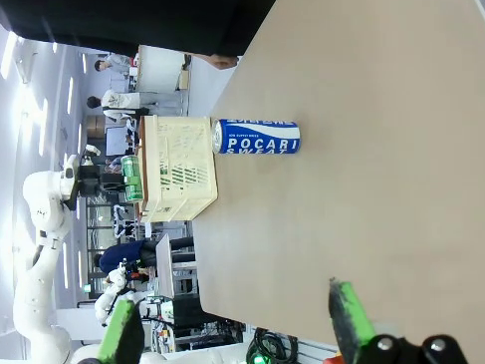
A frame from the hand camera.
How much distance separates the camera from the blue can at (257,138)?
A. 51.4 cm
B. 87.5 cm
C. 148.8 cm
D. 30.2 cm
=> A
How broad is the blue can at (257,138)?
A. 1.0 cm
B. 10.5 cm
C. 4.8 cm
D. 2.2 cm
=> C
